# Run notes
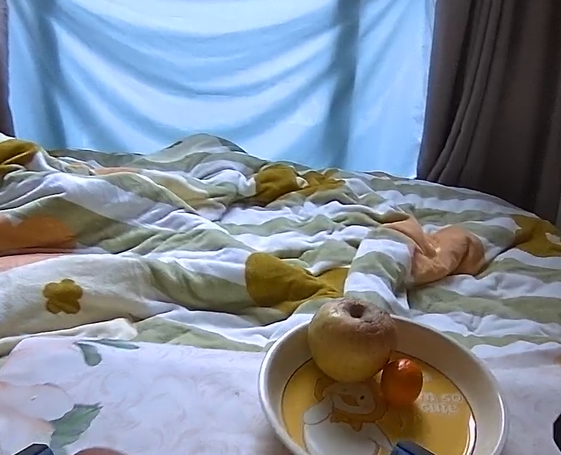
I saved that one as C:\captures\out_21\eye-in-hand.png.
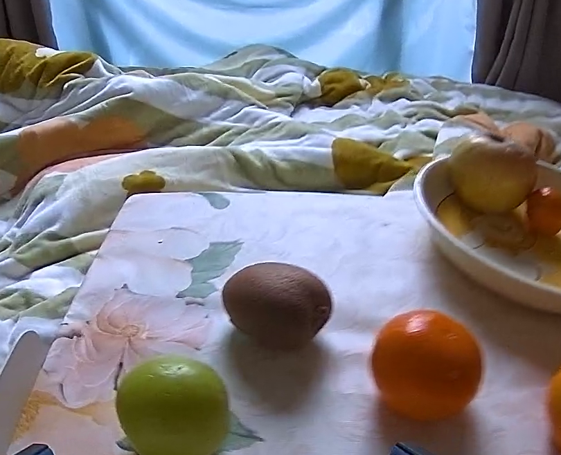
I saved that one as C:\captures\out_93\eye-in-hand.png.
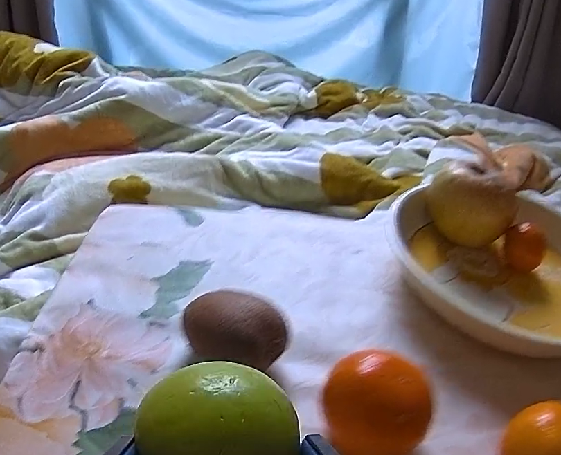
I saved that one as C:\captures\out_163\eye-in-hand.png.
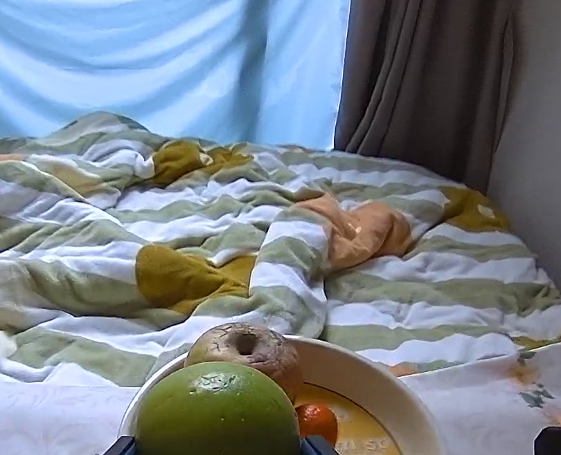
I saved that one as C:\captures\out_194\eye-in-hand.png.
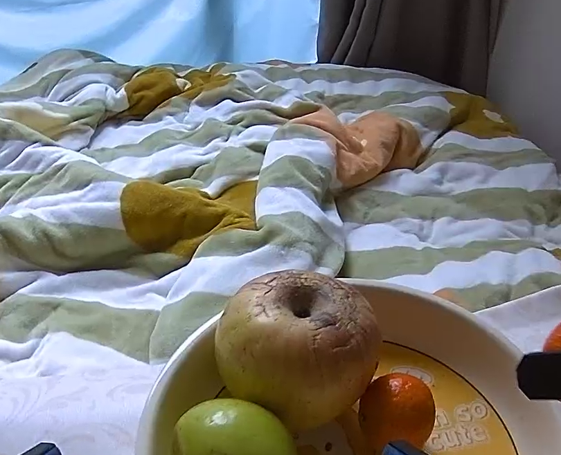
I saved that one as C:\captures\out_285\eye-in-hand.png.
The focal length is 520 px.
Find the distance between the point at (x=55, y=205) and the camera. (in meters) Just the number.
0.62
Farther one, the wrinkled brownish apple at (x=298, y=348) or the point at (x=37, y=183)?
point at (x=37, y=183)
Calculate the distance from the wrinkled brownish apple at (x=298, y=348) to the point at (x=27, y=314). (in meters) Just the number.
0.43
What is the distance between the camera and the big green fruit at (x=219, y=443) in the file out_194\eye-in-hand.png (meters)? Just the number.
0.12
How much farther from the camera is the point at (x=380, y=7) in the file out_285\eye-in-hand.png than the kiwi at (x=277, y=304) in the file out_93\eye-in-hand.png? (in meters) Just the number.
0.95
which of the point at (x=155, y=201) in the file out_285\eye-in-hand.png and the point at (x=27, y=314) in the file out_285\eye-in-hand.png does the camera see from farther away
point at (x=155, y=201) in the file out_285\eye-in-hand.png
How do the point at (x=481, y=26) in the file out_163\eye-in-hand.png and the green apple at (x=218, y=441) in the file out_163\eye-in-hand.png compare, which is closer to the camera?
green apple at (x=218, y=441) in the file out_163\eye-in-hand.png
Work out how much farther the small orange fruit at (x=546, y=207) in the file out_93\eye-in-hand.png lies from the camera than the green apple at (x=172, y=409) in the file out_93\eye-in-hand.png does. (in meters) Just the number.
0.16
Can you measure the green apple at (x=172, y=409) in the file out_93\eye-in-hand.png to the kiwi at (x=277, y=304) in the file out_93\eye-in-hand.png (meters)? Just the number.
0.08
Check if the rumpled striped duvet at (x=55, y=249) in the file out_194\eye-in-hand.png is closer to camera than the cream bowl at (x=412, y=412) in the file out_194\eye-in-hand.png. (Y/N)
N
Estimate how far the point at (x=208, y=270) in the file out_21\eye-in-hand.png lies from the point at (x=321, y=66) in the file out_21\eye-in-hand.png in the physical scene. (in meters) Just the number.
0.92
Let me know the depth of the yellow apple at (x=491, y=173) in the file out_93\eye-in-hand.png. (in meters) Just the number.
0.37
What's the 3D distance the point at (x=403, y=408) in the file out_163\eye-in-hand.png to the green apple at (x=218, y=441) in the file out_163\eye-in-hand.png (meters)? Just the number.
0.13
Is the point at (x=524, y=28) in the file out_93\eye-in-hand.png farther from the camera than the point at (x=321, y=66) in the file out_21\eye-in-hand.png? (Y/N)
N
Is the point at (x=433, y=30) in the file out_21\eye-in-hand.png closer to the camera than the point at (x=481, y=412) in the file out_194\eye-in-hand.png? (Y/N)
N
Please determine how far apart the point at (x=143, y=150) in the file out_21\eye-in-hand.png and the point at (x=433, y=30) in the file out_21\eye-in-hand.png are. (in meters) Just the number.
0.95
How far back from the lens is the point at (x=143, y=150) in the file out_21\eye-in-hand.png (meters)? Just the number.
1.60
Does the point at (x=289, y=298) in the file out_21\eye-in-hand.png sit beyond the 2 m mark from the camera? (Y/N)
N
